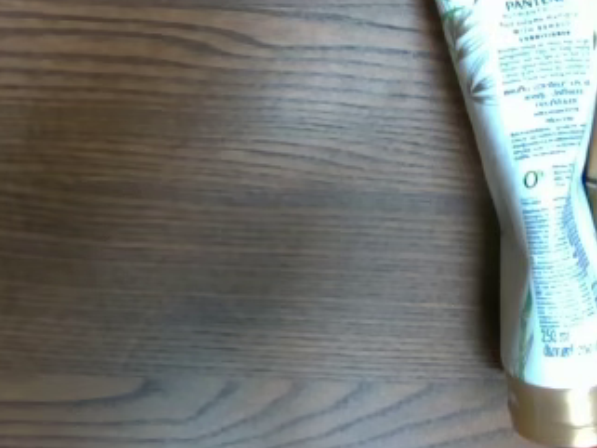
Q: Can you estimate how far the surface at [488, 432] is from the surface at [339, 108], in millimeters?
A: 172
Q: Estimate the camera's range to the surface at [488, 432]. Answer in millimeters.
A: 293
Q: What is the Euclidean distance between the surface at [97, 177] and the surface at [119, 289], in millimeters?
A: 50
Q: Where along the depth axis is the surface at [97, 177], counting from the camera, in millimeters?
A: 255
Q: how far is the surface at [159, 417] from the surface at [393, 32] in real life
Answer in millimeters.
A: 201
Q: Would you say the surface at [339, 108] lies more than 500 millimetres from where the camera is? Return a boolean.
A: False
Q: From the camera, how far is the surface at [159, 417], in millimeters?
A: 280
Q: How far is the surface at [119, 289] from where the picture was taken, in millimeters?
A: 266
